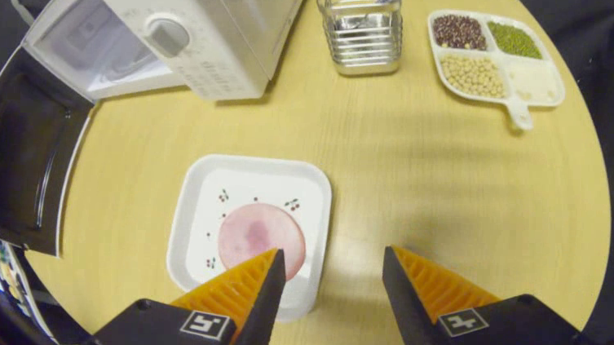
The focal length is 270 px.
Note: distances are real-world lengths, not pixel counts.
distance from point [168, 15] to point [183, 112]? 0.185 m.
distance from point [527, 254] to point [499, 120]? 0.145 m.
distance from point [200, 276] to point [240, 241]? 0.060 m.
